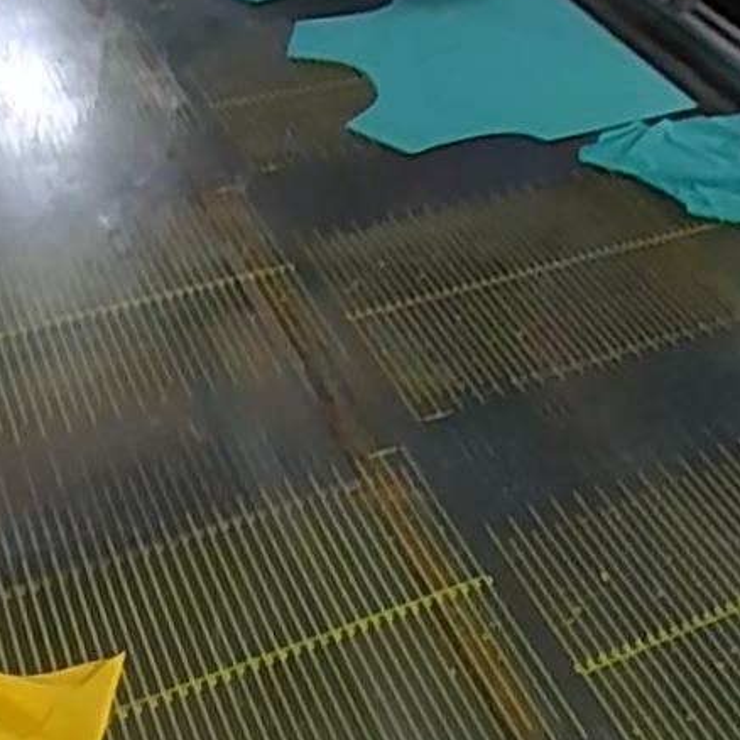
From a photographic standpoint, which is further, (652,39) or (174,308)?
(652,39)

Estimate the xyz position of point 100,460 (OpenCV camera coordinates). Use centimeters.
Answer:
(-21.1, 7.1, 85.6)

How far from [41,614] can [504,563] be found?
1.092 feet

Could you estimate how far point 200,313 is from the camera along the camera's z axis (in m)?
1.014

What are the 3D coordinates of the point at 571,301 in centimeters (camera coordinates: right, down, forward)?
(18.8, -6.3, 101.1)

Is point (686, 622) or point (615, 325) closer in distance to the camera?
point (686, 622)

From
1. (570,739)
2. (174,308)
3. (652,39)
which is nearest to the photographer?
(570,739)

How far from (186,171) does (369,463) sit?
47.8cm

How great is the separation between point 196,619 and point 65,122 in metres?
0.739

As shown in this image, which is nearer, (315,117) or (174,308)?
(174,308)

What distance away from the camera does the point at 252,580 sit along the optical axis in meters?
0.782

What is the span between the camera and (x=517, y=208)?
115.7 cm

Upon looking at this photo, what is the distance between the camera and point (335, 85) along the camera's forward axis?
1.336 metres

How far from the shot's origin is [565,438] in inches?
35.04

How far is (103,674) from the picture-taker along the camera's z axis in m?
0.712

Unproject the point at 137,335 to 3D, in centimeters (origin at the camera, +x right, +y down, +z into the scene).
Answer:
(-20.7, -3.1, 97.8)

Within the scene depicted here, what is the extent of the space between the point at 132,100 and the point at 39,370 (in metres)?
0.472

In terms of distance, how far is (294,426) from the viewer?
35.27 inches

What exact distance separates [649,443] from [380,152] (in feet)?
1.676

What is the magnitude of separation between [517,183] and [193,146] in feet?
1.175

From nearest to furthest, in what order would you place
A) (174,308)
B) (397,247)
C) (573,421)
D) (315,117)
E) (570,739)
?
(570,739) < (573,421) < (174,308) < (397,247) < (315,117)

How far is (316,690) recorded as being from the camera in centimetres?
72.0

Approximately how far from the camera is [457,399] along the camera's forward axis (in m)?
0.924
